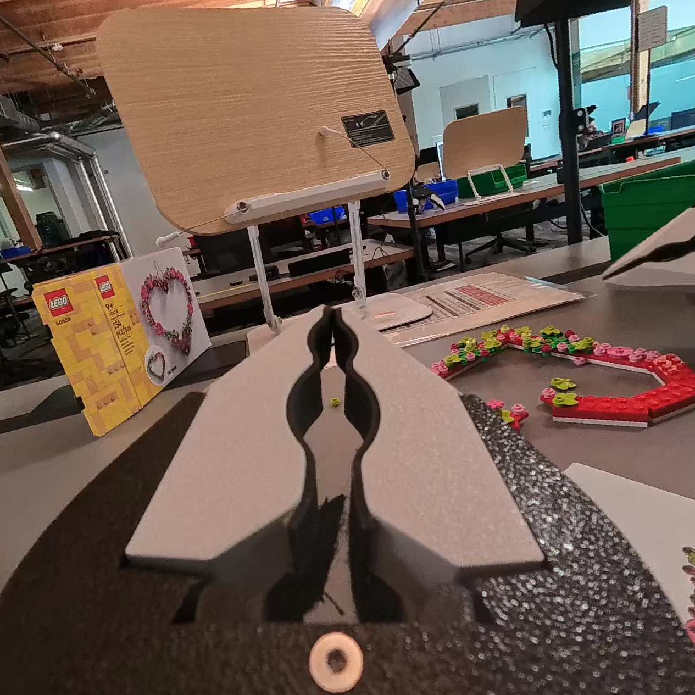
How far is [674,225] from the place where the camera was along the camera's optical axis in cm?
29.9

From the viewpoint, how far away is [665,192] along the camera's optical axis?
0.467 metres

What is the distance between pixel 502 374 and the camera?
0.353m

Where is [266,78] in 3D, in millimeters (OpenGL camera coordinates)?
(-94, 308, -508)

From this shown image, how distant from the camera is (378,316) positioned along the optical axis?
0.555 meters

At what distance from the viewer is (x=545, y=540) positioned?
0.222 ft

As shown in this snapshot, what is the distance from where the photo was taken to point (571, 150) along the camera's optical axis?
2.326 feet

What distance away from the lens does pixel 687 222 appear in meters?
0.297

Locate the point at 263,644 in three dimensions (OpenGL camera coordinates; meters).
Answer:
(-0.010, -0.034, -0.050)

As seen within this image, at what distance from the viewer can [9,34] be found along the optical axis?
4472 mm

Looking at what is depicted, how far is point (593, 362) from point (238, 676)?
1.160ft

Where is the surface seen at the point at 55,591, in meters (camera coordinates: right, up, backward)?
(-0.040, -0.033, -0.058)

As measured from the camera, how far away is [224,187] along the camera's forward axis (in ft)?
1.548
